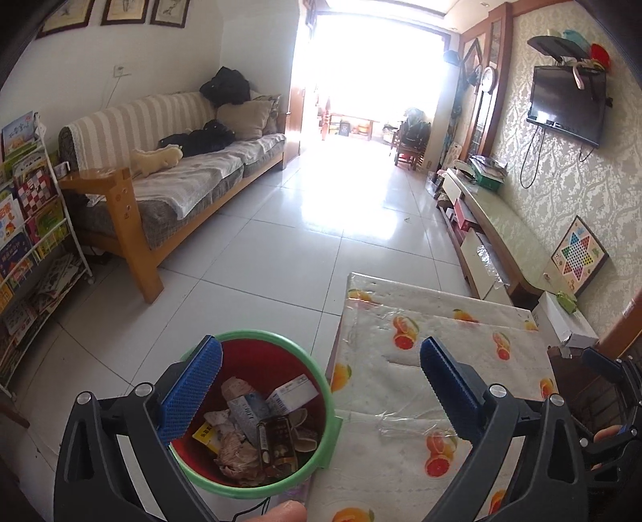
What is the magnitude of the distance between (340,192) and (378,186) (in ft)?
1.682

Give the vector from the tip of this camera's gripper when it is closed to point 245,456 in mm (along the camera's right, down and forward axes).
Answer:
(-100, 212, 117)

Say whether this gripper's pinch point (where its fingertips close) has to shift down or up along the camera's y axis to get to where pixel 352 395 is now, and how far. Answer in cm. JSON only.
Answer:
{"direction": "down", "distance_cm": 15.1}

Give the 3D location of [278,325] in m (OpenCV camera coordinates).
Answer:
(-0.168, 0.216, 0.943)

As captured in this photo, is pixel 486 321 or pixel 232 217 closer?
pixel 486 321

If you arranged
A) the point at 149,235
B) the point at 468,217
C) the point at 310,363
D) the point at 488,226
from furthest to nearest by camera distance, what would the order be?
1. the point at 468,217
2. the point at 488,226
3. the point at 149,235
4. the point at 310,363

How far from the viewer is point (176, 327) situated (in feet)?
2.776

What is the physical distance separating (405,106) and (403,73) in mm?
878

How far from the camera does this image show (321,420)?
291mm

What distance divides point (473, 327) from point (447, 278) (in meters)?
0.949

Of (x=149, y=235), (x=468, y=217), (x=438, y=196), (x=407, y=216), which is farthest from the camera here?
(x=438, y=196)

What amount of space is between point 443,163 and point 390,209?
1734 millimetres

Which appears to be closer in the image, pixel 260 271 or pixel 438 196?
pixel 260 271

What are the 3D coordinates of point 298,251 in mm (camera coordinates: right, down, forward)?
(-124, -98, 1316)

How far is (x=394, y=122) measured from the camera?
3927 millimetres

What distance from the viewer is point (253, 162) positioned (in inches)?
60.93

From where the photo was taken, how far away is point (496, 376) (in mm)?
360

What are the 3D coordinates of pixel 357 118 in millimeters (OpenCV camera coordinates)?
(707, -2966, 4143)

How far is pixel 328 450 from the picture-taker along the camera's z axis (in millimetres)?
245

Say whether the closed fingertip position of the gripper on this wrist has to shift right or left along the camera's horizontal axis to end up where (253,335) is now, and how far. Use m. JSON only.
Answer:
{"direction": "left", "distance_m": 0.102}

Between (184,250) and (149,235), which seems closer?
(149,235)

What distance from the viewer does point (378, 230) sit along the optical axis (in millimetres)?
1607

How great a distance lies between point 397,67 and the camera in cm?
295.8

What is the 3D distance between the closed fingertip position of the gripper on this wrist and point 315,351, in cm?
78.8

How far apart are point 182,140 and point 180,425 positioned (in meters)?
1.767

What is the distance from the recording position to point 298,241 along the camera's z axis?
1391 millimetres

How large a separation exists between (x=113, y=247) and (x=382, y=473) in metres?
1.313
